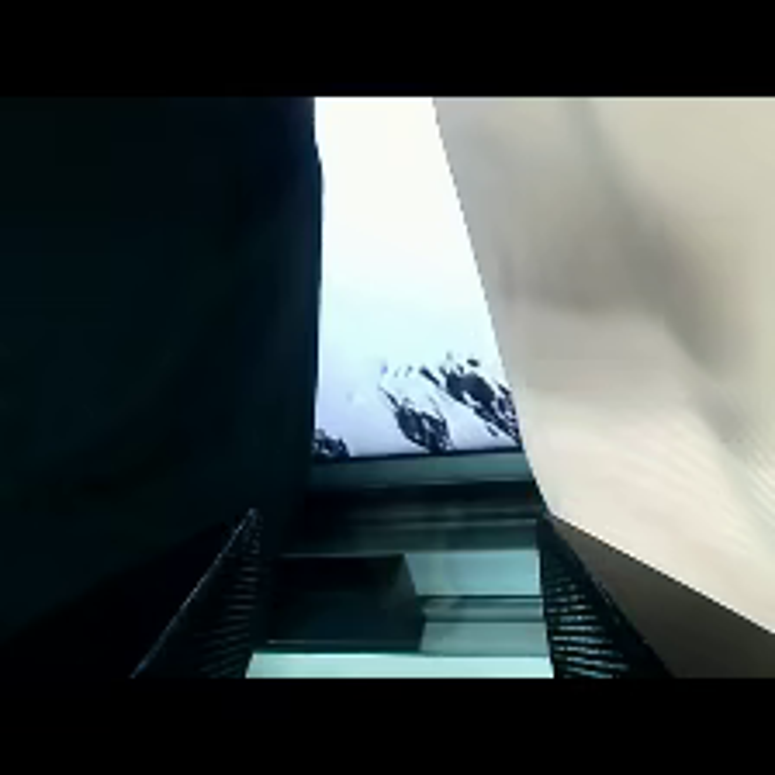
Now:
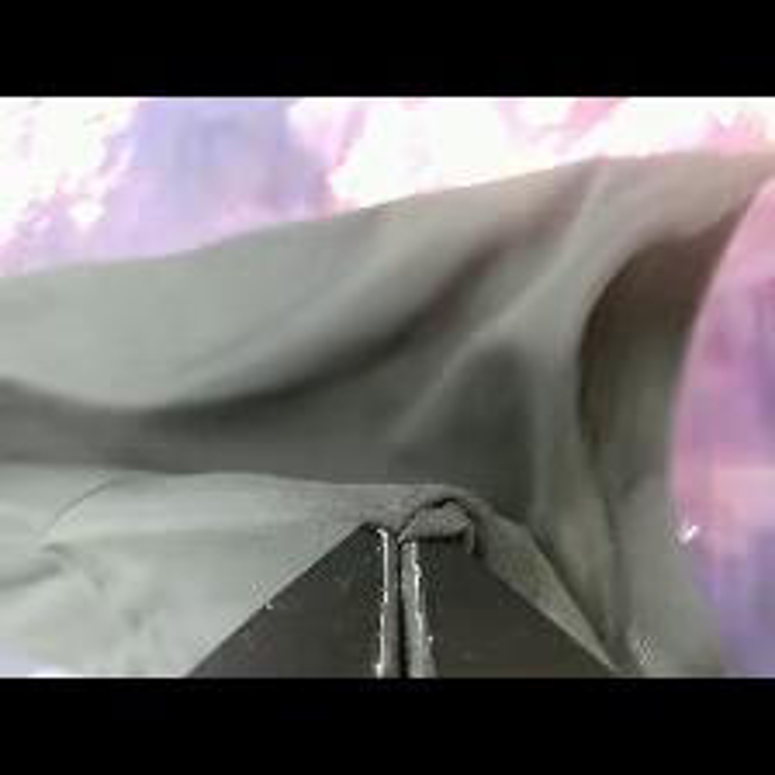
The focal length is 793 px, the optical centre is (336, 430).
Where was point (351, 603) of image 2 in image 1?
on the gripper
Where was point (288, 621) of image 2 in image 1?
on the gripper
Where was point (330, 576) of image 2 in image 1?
on the gripper
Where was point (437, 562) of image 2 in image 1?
on the gripper
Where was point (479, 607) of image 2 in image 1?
on the gripper
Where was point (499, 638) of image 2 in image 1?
on the gripper
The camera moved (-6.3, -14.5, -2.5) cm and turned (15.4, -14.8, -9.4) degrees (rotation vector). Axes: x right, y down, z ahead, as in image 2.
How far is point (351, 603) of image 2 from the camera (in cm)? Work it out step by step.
Same point in image 1: it moves with the camera, so can't triangulate
Estimated depth ≈ 12.4 cm
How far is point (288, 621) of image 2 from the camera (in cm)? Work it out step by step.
Same point in image 1: it moves with the camera, so can't triangulate
Estimated depth ≈ 11.8 cm
